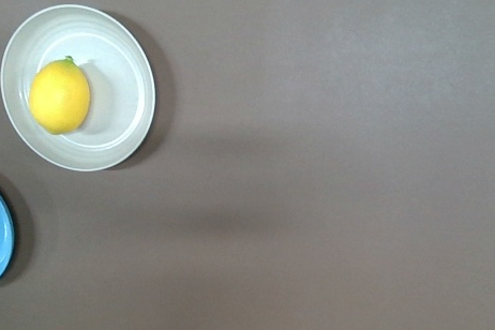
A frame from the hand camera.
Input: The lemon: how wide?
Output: I'd estimate 7.0 centimeters.
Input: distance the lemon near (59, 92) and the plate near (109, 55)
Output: About 8.2 centimeters, straight-line.
